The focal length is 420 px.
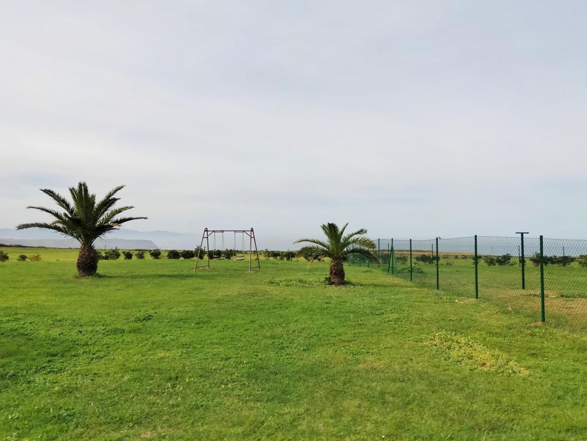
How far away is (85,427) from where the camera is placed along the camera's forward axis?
14.7 ft

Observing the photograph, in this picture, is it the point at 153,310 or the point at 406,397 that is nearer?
the point at 406,397

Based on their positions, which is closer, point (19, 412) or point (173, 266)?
point (19, 412)

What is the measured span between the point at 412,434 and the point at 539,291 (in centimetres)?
1231

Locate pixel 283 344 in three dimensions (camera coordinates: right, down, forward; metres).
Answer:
(-0.19, 2.21, 7.54)

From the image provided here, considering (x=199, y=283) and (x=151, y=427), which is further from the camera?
(x=199, y=283)

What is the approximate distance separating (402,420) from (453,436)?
528 millimetres

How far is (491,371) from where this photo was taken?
20.3ft

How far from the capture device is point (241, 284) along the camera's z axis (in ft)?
55.0

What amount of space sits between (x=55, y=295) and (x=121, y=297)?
2239 millimetres

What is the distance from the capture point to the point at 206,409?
16.0 ft

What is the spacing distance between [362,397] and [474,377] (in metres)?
1.83

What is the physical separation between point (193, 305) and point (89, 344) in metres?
3.88

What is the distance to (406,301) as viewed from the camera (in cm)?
1227

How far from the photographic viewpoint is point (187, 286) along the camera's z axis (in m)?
15.5

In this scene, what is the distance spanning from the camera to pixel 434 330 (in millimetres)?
8685

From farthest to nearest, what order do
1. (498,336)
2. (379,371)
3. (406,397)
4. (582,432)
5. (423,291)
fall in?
1. (423,291)
2. (498,336)
3. (379,371)
4. (406,397)
5. (582,432)

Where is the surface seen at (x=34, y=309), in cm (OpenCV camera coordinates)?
(-659, 227, 1072)

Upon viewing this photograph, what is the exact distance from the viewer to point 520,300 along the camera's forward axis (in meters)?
12.6

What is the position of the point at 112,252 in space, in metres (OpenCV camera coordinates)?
(-16.03, 2.88, 37.24)

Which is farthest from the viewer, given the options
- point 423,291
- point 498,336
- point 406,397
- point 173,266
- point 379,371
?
point 173,266

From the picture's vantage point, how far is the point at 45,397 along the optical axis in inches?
207

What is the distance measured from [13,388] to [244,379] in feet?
9.90
